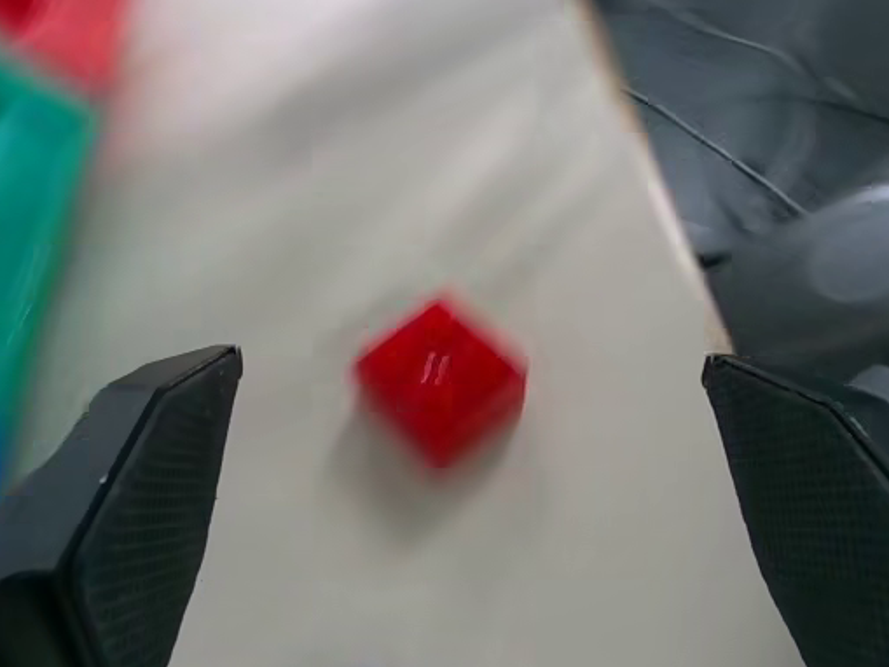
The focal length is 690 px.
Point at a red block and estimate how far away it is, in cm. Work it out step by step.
Pixel: (437, 379)
Edges: (399, 329), (491, 434)
Size in pixels = sqrt((491 - 399)^2 + (434 - 329)^2) = 140 px
Real size ≈ 3.7 cm
Distance = focal length * real size / size in pixels = 690 * 3.7 / 140 = 18.2 cm
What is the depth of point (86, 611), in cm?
5.8
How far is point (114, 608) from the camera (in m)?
0.062
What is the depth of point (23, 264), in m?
0.194
